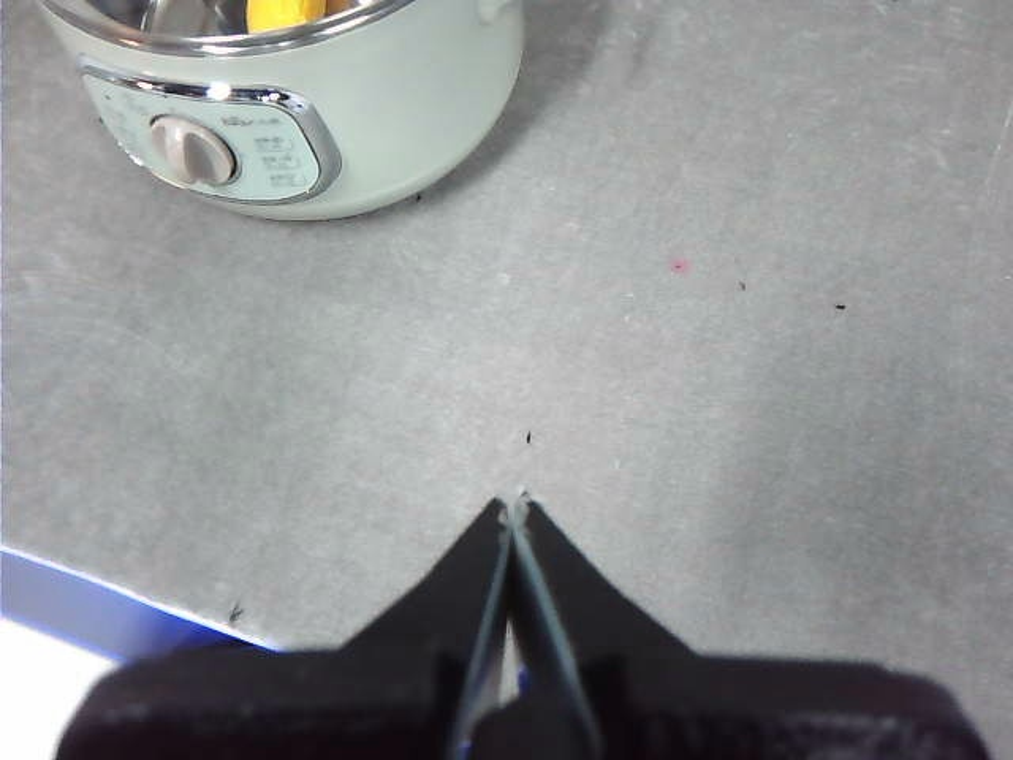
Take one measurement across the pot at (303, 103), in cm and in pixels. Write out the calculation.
Physical span ≈ 20.6 cm
Edge pixels: (95, 110), (502, 110)
Span in pixels = 502 - 95 = 407 px
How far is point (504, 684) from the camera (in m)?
0.245
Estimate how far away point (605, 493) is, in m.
0.357
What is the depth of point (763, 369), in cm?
37.9
